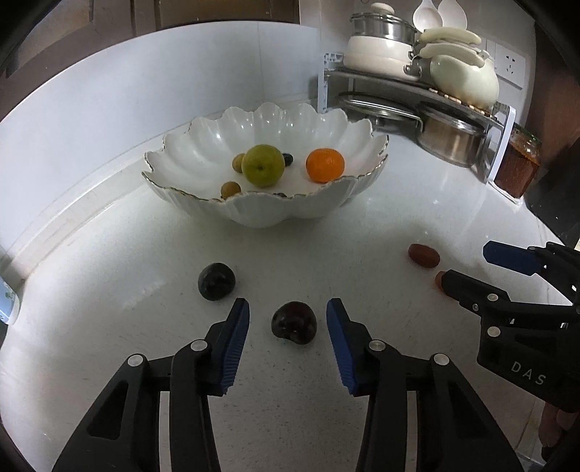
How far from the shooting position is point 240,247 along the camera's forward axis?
0.202 metres

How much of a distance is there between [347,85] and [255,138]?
0.371 m

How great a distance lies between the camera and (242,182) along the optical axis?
261 millimetres

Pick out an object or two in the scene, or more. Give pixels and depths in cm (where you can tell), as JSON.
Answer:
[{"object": "white scalloped bowl", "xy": [354, 184]}, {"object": "green fruit", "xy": [262, 166], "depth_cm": 22.4}]

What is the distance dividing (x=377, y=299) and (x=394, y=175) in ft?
0.691

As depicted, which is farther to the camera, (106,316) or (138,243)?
(138,243)

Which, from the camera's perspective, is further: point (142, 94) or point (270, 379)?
point (142, 94)

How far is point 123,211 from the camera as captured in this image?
0.844ft

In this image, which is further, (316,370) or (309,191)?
(309,191)

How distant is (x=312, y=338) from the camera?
0.446 ft

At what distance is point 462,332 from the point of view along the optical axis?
0.427ft

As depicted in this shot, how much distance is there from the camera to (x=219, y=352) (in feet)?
0.232

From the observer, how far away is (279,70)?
0.366 metres

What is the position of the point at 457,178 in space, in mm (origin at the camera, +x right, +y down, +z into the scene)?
(299, -118, 295)

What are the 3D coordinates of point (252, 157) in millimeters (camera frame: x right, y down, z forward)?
(-38, -93, 222)

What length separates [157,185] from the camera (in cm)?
16.6

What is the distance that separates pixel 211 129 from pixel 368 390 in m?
0.360

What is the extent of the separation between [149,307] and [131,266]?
0.061 m
